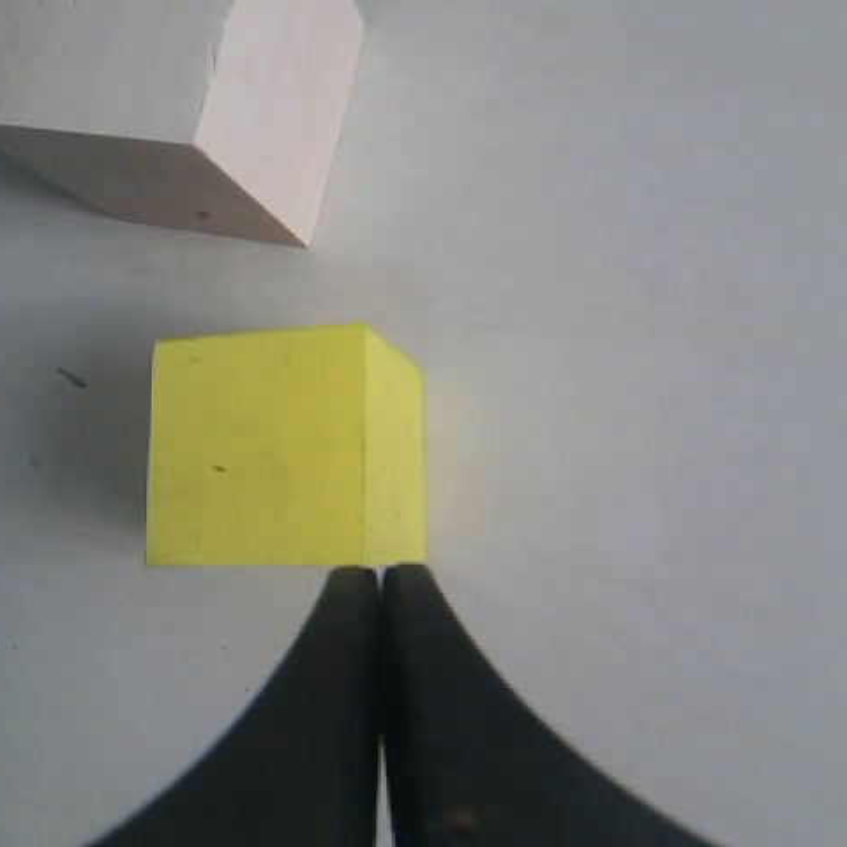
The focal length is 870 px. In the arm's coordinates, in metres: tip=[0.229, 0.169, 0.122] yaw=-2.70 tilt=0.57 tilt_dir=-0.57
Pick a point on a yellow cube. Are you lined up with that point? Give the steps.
Yellow cube: at (288, 440)
Going straight down, the gripper lands at: (522, 561)
Error right in the image ~ -0.050 m
Error up in the image ~ 0.032 m
Image right, in the arm's axes = (cos(yaw), sin(yaw)) = (cos(-2.70), sin(-2.70)) = (-0.904, -0.427)
Image up, in the arm's axes = (-sin(yaw), cos(yaw)) = (0.427, -0.904)
Move = error right * image right + error up * image up = -0.050 * (-0.904, -0.427) + 0.032 * (0.427, -0.904) = (0.059, -0.008) m
New position = tip + move = (0.229, 0.169) + (0.059, -0.008) = (0.288, 0.161) m
Distance to move = sqrt(0.059**2 + (-0.008)**2) = 0.060 m
Lined up (within 0.02 m)? 0.060 >= 0.02, so no
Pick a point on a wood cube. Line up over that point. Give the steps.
Wood cube: at (179, 113)
Going straight down, the gripper lands at: (522, 561)
Error right in the image ~ -0.076 m
Error up in the image ~ 0.113 m
Image right, in the arm's axes = (cos(yaw), sin(yaw)) = (cos(-2.70), sin(-2.70)) = (-0.904, -0.427)
Image up, in the arm's axes = (-sin(yaw), cos(yaw)) = (0.427, -0.904)
Move = error right * image right + error up * image up = -0.076 * (-0.904, -0.427) + 0.113 * (0.427, -0.904) = (0.117, -0.070) m
New position = tip + move = (0.229, 0.169) + (0.117, -0.070) = (0.346, 0.099) m
Distance to move = sqrt(0.117**2 + (-0.070)**2) = 0.136 m
Lined up to begin with (within 0.02 m)? 0.136 >= 0.02, so no
